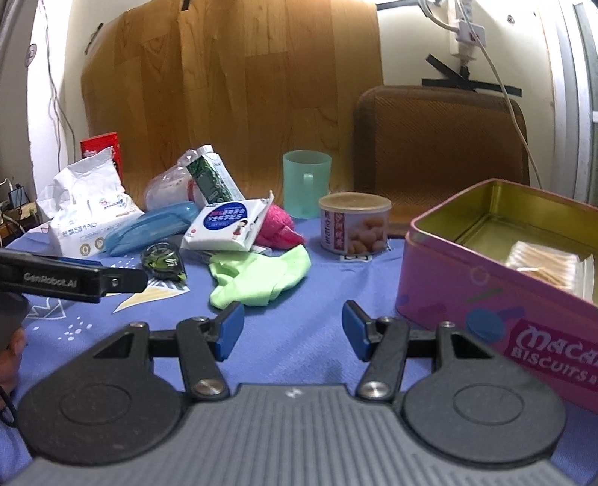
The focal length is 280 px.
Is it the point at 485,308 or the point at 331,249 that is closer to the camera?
the point at 485,308

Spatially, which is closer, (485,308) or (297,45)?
(485,308)

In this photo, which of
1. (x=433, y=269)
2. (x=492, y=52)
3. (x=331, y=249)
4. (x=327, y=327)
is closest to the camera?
(x=433, y=269)

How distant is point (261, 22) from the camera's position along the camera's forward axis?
16.72 inches

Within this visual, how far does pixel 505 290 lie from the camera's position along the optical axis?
4.95 inches

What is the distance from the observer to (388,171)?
1.534ft

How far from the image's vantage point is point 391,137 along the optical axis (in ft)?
1.470

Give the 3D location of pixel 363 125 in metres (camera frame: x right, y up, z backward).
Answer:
(0.116, 0.209, -0.462)

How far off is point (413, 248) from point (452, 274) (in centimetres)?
3.4

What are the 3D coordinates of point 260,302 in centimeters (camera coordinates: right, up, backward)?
(-3.0, -4.6, -21.5)

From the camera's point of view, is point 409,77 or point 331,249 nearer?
point 331,249

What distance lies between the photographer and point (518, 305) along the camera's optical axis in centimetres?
12.0

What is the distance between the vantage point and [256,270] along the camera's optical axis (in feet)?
0.798

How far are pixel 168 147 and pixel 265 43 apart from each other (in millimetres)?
319

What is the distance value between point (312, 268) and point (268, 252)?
0.183ft

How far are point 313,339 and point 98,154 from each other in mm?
393

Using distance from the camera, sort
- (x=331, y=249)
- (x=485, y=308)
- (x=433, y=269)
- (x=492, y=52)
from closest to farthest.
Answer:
(x=485, y=308) → (x=433, y=269) → (x=331, y=249) → (x=492, y=52)

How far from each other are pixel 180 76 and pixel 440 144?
1.790ft

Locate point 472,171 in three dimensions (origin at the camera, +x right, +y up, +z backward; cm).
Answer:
(31.6, 12.9, -42.9)

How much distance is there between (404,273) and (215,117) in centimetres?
50.3

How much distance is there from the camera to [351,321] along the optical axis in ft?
0.383

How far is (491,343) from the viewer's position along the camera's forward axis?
0.140m

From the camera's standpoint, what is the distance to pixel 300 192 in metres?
0.430
